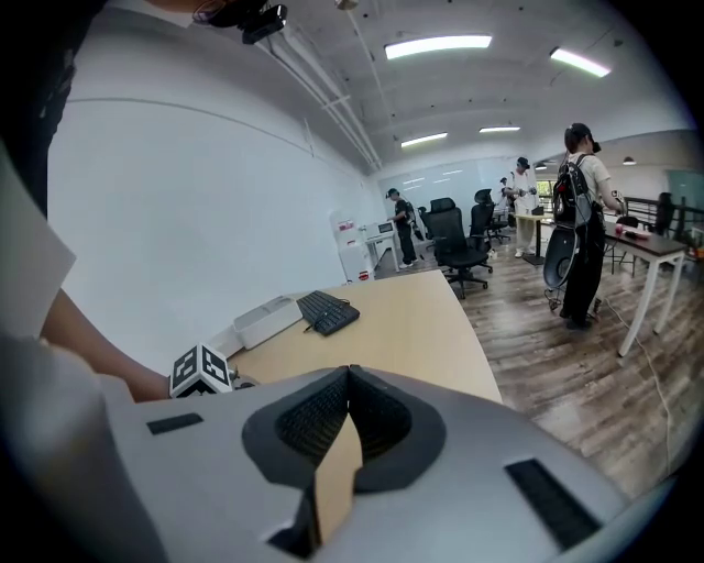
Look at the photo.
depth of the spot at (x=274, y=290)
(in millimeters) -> I'd say 1052mm.
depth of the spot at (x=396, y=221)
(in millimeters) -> I'd say 3087mm.
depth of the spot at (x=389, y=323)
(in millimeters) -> I'd say 467mm.
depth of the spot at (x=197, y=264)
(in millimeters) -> I'd say 610mm.
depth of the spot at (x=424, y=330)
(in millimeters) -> I'd say 394mm.
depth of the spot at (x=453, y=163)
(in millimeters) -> I'd say 3601mm.
